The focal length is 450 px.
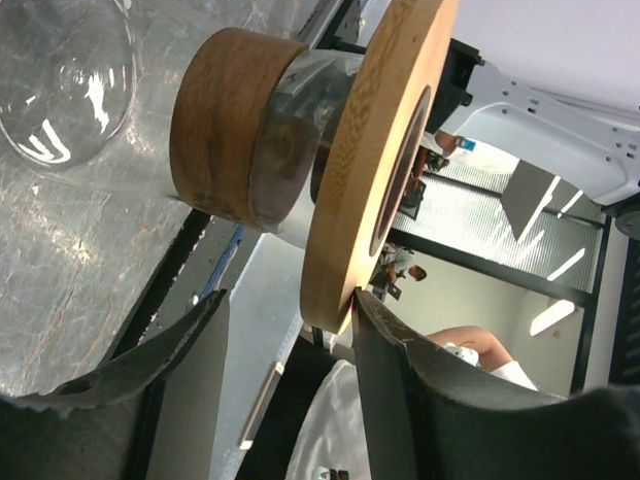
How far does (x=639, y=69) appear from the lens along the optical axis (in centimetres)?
69.2

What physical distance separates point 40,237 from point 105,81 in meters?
0.079

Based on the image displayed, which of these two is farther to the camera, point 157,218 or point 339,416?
point 339,416

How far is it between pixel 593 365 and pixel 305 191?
4643mm

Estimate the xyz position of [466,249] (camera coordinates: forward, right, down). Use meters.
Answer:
(4.387, 1.405, 0.095)

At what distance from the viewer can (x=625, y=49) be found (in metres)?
0.673

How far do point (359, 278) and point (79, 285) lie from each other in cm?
17.3

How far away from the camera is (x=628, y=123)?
77.5cm

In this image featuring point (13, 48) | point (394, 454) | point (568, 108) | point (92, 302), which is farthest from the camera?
point (568, 108)

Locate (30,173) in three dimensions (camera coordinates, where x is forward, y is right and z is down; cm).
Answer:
(18.1, -12.3, -2.8)

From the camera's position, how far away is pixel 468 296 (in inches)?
180.24

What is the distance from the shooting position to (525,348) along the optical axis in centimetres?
439.4

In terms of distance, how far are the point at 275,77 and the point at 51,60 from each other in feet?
0.353

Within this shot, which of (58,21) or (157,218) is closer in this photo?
(58,21)

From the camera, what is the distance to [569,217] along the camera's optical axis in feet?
14.133

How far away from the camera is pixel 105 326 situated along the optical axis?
0.884 feet

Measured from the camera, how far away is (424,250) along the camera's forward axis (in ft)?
14.923

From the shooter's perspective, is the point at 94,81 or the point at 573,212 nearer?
the point at 94,81

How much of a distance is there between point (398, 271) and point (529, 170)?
4.847 metres

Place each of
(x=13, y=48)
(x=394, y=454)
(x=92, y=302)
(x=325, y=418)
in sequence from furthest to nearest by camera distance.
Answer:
(x=325, y=418) → (x=92, y=302) → (x=13, y=48) → (x=394, y=454)

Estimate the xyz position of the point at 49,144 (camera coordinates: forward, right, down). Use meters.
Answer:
(0.186, -0.118, -0.042)

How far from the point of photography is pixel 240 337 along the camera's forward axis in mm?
537

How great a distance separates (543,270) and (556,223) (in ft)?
1.545
